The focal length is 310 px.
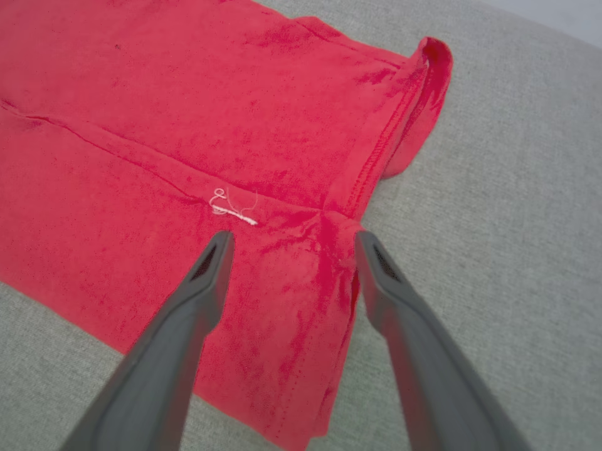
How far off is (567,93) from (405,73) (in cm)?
13.5

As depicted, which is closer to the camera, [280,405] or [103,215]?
[280,405]

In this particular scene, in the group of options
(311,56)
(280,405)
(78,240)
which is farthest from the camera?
(311,56)

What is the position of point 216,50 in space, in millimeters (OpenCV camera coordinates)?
(-58, -121, 208)

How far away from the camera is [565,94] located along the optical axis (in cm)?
22.9

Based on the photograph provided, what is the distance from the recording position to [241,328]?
0.482 feet

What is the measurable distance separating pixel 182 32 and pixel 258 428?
9.81 inches

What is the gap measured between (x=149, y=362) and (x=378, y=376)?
11.9 centimetres

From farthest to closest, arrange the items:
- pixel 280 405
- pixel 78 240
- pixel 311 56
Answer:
pixel 311 56
pixel 78 240
pixel 280 405

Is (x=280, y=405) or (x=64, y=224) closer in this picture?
(x=280, y=405)

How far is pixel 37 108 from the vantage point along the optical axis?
0.178 meters

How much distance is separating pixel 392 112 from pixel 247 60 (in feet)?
0.342

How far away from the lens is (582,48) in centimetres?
26.0

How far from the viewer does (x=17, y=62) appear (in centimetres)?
19.2

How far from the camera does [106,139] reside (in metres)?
0.171

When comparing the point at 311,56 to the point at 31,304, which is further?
the point at 311,56

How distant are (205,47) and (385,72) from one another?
12.5cm

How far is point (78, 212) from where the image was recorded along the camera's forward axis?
0.521 feet

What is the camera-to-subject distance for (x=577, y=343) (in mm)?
162

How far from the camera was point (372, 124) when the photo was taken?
180mm

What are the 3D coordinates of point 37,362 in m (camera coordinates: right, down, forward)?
(-0.131, 0.068, 0.144)

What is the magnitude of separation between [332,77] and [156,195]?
0.136m

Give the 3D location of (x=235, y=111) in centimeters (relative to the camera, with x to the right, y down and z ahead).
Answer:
(-4.1, -7.1, 18.9)
